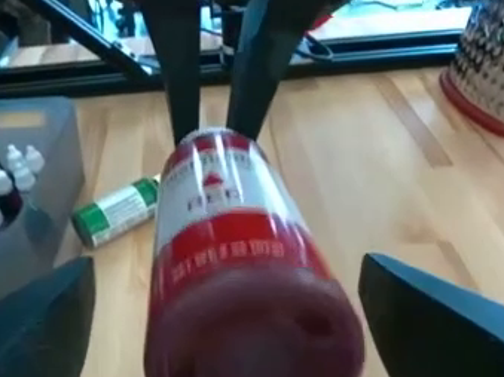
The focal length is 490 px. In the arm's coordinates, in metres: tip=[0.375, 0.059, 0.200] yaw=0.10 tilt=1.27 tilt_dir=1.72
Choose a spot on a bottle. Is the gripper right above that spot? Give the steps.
Bottle: at (232, 291)
Going straight down, the gripper lands: below the image
Error right in the image ≈ -0.001 m
Error up in the image ≈ -0.027 m, after correcting for the viewing angle (in raw pixels, the point is above the landing spot)
Image right, in the arm's axes = (cos(yaw), sin(yaw)) = (cos(0.10), sin(0.10)) = (0.995, 0.100)
Image up, in the arm's axes = (-sin(yaw), cos(yaw)) = (-0.100, 0.995)
Move = error right * image right + error up * image up = -0.001 * (0.995, 0.100) + (-0.027) * (-0.100, 0.995) = (0.002, -0.027) m
New position = tip + move = (0.375, 0.059) + (0.002, -0.027) = (0.377, 0.032) m
Distance to move = sqrt(0.002^2 + (-0.027)^2) = 0.027 m
Lined up (within 0.02 m)? 0.027 >= 0.02, so no
